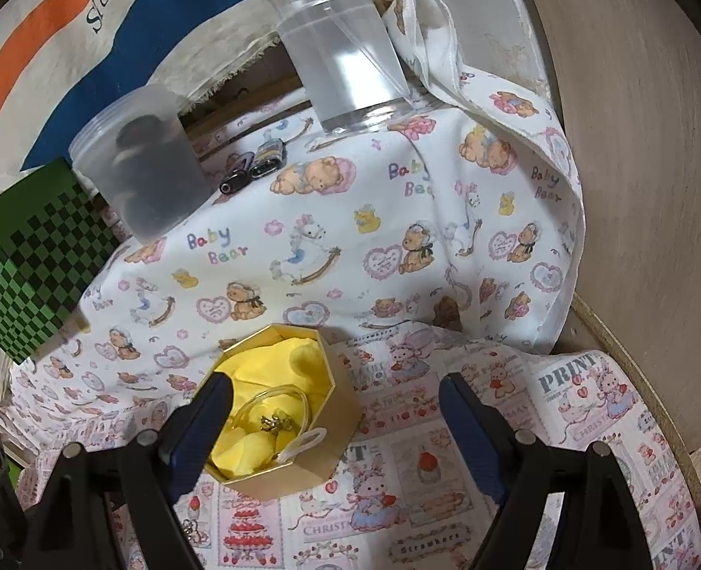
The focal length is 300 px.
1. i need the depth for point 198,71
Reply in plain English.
The range from the camera to point 198,71 is 16.5 centimetres.
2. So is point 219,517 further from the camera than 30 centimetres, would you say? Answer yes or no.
no
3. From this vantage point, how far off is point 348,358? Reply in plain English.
From the lens, point 348,358 is about 22.9 centimetres away.
